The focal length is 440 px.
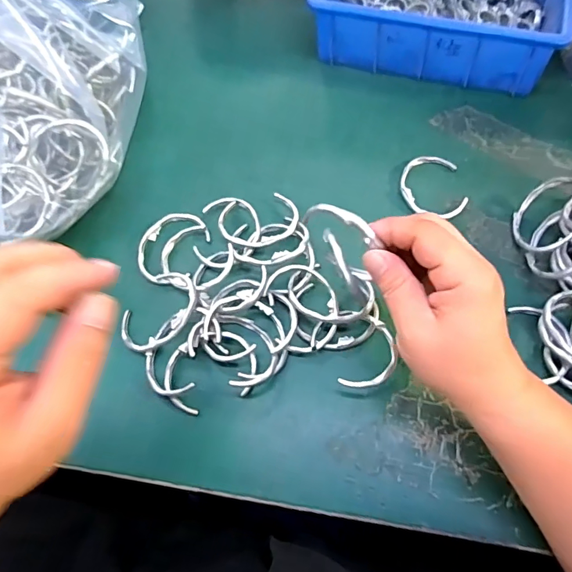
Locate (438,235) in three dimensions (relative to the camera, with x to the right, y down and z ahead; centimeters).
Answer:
(8.2, -2.7, 23.4)

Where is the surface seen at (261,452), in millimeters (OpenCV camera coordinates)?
(-17, 115, 315)

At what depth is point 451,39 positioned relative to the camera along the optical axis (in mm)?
396

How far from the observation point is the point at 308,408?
1.067 ft

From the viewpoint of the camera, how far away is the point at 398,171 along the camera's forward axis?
1.312 ft

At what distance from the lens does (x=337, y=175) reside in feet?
1.34

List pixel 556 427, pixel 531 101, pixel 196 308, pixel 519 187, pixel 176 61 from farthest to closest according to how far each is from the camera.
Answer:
pixel 176 61
pixel 531 101
pixel 519 187
pixel 196 308
pixel 556 427

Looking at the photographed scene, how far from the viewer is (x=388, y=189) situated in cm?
39.6

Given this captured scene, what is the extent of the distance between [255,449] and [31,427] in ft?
0.56

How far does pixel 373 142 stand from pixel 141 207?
0.23 m

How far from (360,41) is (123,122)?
9.71 inches

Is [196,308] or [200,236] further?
[200,236]

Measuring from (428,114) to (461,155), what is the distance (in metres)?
0.06

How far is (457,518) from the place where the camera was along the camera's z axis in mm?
289

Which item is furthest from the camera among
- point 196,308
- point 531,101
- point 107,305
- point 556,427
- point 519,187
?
point 531,101

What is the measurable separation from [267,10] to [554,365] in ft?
1.57

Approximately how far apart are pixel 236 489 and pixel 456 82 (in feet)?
1.37

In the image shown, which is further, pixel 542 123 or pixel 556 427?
pixel 542 123

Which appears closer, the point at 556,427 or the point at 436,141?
the point at 556,427

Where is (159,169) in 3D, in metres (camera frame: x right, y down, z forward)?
(-0.119, -0.111, 0.419)

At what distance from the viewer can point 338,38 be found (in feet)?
1.41

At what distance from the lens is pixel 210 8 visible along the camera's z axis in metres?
0.51

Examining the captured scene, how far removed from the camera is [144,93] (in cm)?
44.6
